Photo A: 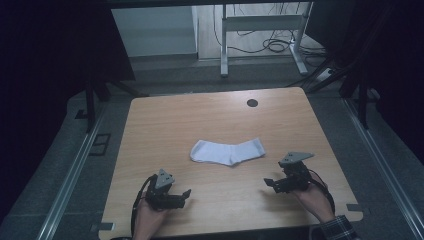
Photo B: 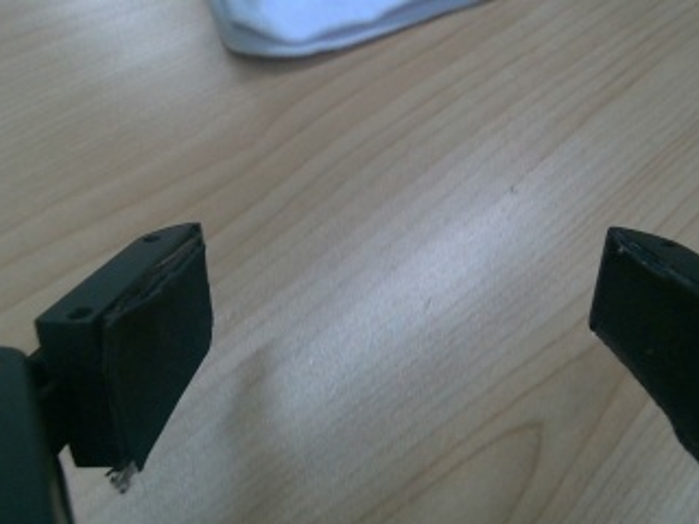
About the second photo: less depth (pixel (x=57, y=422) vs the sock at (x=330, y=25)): pixel (x=57, y=422)
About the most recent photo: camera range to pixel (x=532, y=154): 0.161m
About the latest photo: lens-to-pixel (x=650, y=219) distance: 0.148m
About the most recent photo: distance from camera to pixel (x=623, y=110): 0.170m
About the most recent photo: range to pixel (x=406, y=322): 0.134m
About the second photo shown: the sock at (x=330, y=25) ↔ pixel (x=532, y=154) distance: 0.090m
